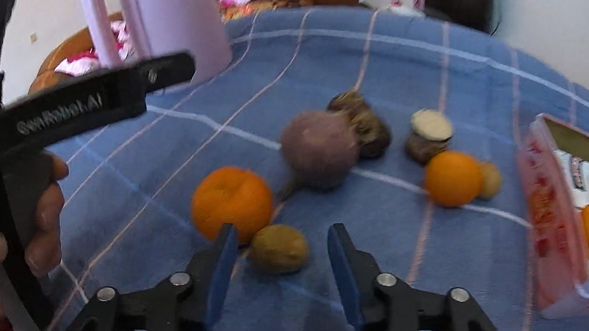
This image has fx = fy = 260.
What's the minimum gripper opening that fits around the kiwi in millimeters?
30
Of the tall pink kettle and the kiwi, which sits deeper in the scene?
tall pink kettle
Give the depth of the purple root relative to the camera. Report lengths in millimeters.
139
